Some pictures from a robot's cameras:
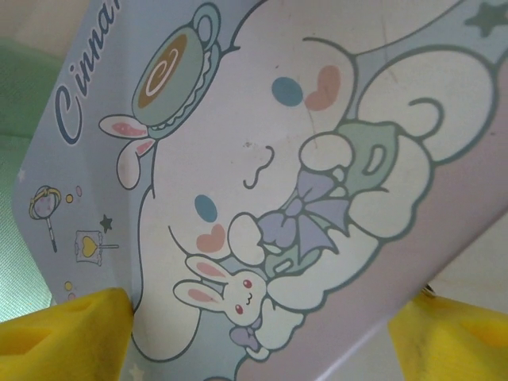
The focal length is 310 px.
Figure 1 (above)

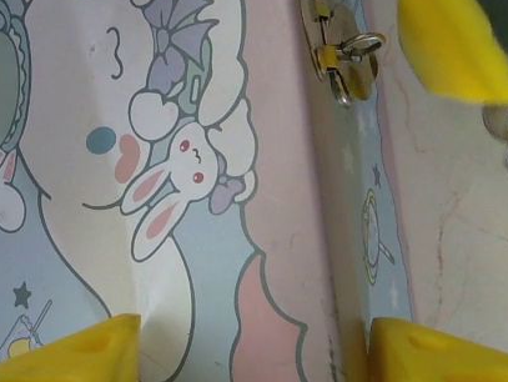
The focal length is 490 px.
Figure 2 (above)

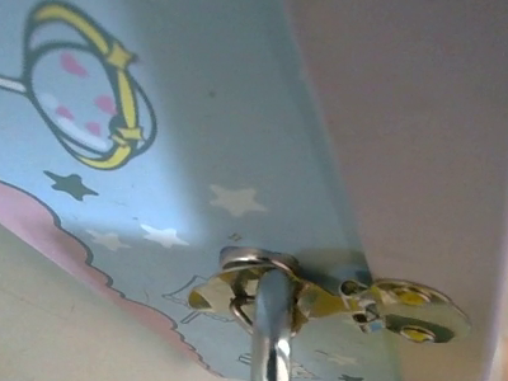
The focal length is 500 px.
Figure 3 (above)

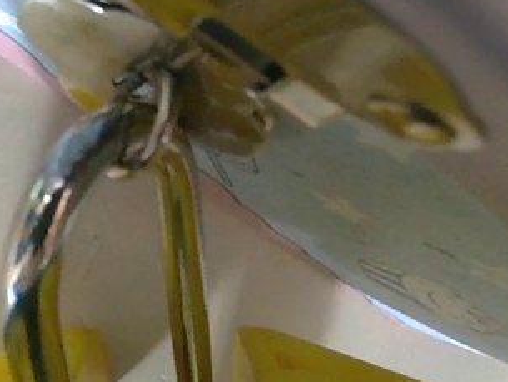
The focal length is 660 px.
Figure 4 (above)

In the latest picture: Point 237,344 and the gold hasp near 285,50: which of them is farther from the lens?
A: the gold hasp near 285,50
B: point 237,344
B: point 237,344
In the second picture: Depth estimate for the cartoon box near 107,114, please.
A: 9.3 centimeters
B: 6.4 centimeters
A: 9.3 centimeters
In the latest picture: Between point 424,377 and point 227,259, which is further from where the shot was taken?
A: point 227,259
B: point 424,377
B: point 424,377
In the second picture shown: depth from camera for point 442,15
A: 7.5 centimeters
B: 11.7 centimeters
A: 7.5 centimeters
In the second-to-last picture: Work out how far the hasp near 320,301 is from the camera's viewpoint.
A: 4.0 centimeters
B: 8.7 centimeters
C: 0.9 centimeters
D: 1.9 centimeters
B: 8.7 centimeters
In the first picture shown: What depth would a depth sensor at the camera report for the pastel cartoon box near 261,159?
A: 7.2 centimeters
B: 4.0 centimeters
A: 7.2 centimeters
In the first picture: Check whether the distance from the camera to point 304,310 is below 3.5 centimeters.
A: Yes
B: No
B: No
